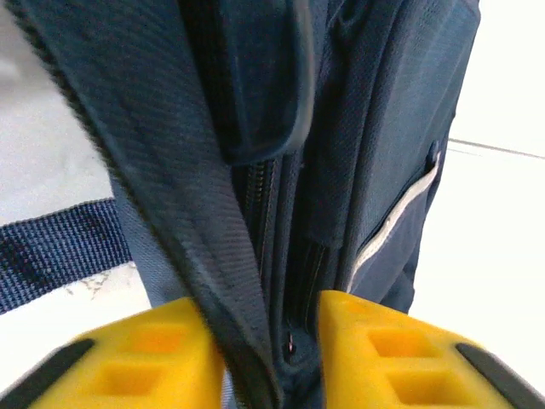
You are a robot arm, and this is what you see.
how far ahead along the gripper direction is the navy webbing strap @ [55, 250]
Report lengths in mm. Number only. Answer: 17
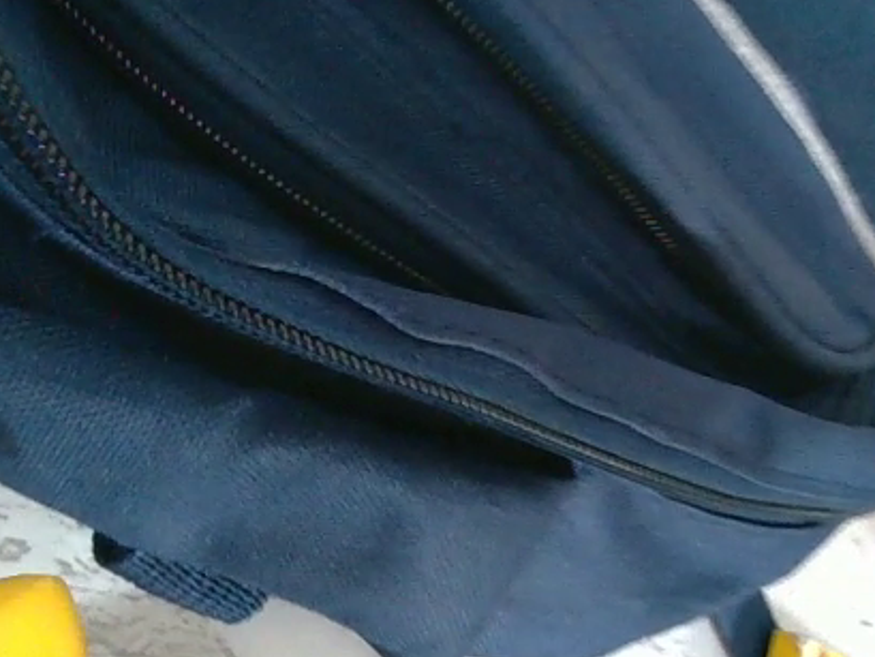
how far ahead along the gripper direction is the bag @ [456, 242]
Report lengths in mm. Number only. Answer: 56
